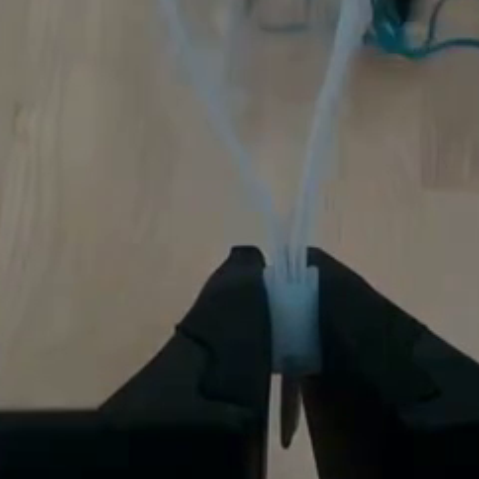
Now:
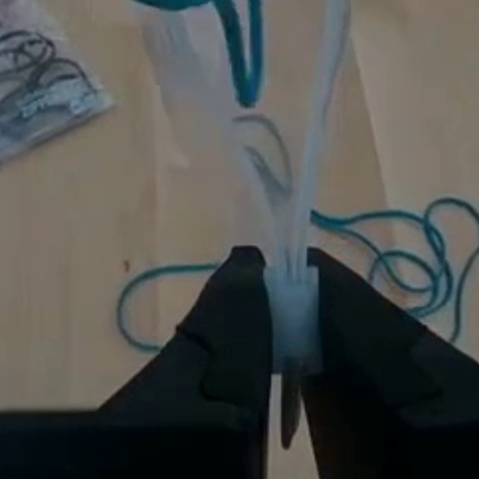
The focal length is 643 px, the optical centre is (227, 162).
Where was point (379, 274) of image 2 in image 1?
[470, 6]
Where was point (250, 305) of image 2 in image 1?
on the gripper
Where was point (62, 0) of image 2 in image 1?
out of view
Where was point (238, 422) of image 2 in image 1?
on the gripper
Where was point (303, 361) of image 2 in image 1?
on the gripper
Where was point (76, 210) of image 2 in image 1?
out of view
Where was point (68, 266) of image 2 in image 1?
out of view
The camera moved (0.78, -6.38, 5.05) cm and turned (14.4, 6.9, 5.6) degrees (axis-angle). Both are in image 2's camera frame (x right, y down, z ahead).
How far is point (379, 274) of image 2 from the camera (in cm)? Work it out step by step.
Match in image 1: (470, 6)
Lens distortion: small
With the camera's turn undone = (470, 6) rotated by (-14.4, -6.9, -5.6) degrees = (371, 155)
Disparity in y = 155 - 274 = -119 px
Pixels from centre = 155 - 162 = -7 px
Depth = (focal length × move down - pixels from centre × move ahead) / disparity = (643 × (-6.38) - (-7) × 5.05) / (-119) = (-4102.34 - (-35.35)) / (-119) = -4066.99 / (-119) = 34.2 cm
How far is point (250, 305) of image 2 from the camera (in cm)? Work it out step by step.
Match in image 1: it moves with the camera, so can't triangulate
Depth ≈ 8.1 cm
